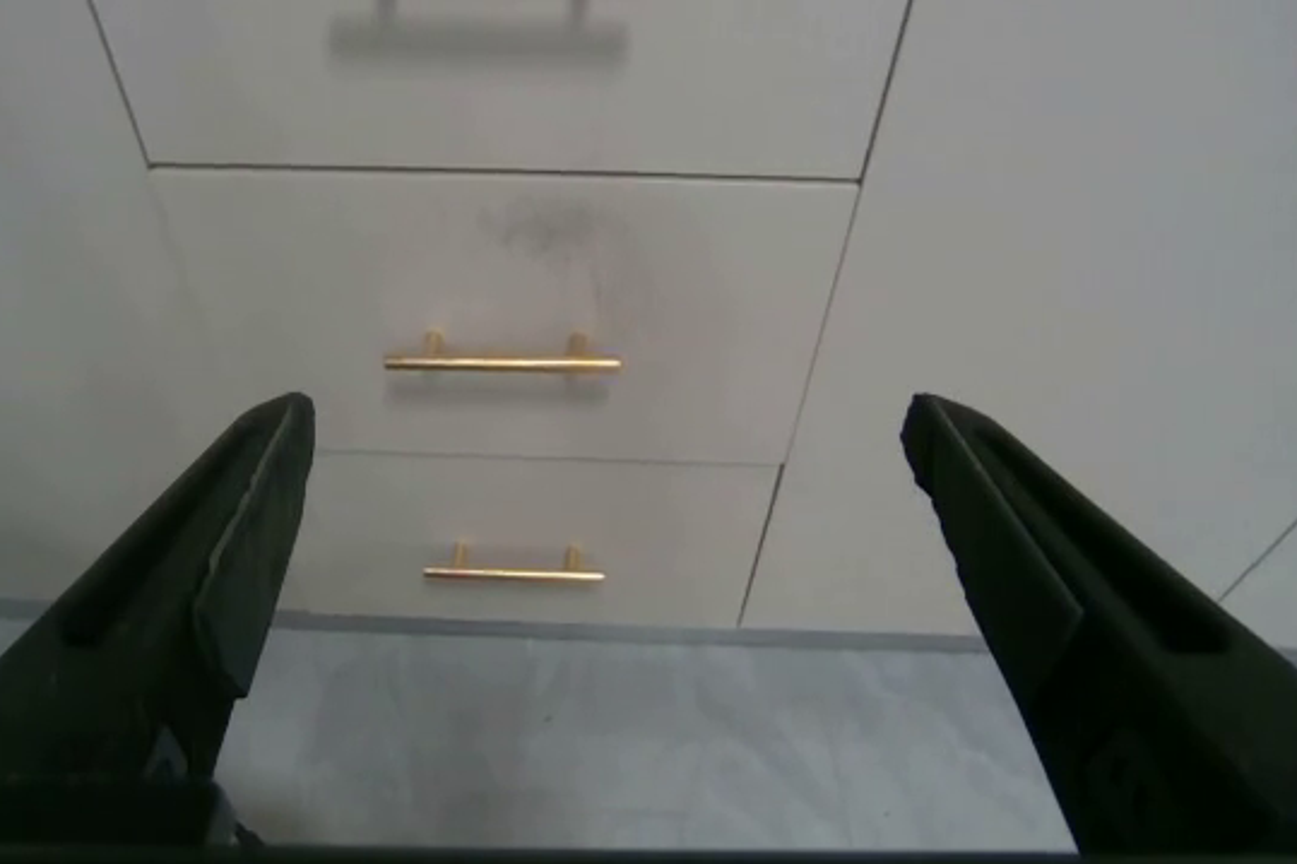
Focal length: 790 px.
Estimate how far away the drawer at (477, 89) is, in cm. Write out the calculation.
True span ≈ 39.4 cm
Edges: (126, 89), (881, 89)
Span in pixels = 881 - 126 = 755 px
Depth = focal length × true span / span in pixels = 790 × 39.4 / 755 = 41.2 cm
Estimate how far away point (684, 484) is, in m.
0.623
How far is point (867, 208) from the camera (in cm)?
45.0
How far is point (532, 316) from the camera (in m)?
0.510
